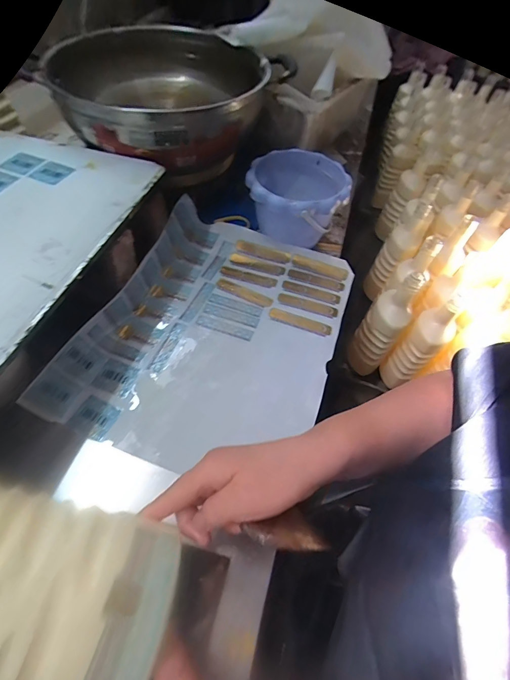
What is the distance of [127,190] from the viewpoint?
446 millimetres

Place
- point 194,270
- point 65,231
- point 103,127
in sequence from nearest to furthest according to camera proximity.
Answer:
point 65,231 → point 103,127 → point 194,270

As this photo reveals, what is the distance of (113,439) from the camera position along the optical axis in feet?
1.315

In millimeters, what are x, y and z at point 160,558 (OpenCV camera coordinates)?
(-67, 155, 248)

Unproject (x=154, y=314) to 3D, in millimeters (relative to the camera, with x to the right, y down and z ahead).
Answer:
(-145, -36, 503)

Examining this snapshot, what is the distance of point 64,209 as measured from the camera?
43.1cm

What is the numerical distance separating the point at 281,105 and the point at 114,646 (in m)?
0.727

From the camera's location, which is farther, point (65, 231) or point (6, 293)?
point (65, 231)

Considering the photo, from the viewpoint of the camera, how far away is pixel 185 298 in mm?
522

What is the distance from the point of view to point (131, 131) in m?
0.458

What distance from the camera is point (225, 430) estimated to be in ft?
1.367

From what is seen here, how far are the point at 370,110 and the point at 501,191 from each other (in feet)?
1.467

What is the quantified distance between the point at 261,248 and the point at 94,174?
25.9cm

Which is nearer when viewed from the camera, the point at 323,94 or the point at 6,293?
the point at 6,293

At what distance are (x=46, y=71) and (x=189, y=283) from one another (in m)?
0.343

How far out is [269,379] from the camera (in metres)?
0.459

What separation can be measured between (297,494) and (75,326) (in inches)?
13.34

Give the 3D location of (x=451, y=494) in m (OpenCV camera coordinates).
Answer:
(0.130, 0.103, 0.233)

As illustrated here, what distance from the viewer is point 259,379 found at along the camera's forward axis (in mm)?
457

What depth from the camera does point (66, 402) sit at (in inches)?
16.30

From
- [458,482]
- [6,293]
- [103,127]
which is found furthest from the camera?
[103,127]

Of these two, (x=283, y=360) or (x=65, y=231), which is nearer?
(x=65, y=231)

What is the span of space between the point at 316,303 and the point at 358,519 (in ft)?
0.958
